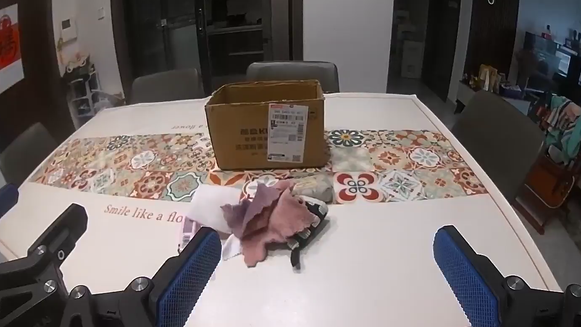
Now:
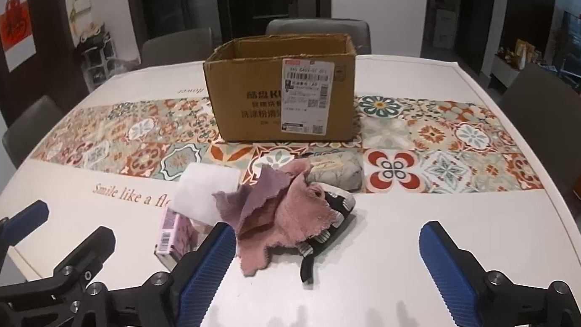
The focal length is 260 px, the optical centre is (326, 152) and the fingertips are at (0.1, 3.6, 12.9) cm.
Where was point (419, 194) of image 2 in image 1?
[378, 203]
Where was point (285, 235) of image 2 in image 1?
[277, 233]
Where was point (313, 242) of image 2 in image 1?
[299, 238]
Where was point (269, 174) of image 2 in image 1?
[263, 190]
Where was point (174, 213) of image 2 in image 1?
[191, 221]
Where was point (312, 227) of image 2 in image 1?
[298, 225]
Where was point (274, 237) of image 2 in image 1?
[269, 236]
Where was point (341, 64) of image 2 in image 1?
[313, 106]
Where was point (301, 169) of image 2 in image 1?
[286, 185]
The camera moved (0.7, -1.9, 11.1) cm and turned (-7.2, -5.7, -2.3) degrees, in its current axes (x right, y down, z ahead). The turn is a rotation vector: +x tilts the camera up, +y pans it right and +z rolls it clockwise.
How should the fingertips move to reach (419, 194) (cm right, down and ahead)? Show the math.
In image 1: (378, 203)
Lens distortion: small
Corrected for the turn = (378, 203) rotated by (7.2, 5.7, 2.3) degrees = (403, 173)
Parallax in y = 173 - 194 = -21 px
Pixels from centre = 173 - 152 = 21 px
Depth = (focal length · move down - pixels from centre · move ahead) / parallax = (260 · (-1.9) - 21 · 11.1) / (-21) = (-494 - 233.1) / (-21) = -727.1 / (-21) = 34.6 cm
Right of the camera ≈ 13.0 cm
Down from the camera ≈ 6.0 cm
From the fingertips = (right, down, depth) - fingertips = (13.0, 6.0, 34.6) - (0.1, 3.6, 12.9) = (12.9, 2.4, 21.7) cm
Would the fingertips close on that exact spot? no
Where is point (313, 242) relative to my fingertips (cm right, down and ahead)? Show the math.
In image 1: (299, 238)
Lens distortion: small
Corrected for the turn = (299, 238) rotated by (7.2, 5.7, 2.3) degrees = (323, 202)
Parallax in y = 202 - 242 = -40 px
Pixels from centre = 202 - 152 = 50 px
Depth = (focal length · move down - pixels from centre · move ahead) / parallax = (260 · (-1.9) - 50 · 11.1) / (-40) = (-494 - 555) / (-40) = -1049 / (-40) = 26.2 cm
Right of the camera ≈ -1.4 cm
Down from the camera ≈ 9.5 cm
From the fingertips = (right, down, depth) - fingertips = (-1.4, 9.5, 26.2) - (0.1, 3.6, 12.9) = (-1.5, 5.9, 13.3) cm
Would the fingertips close on that exact spot? no
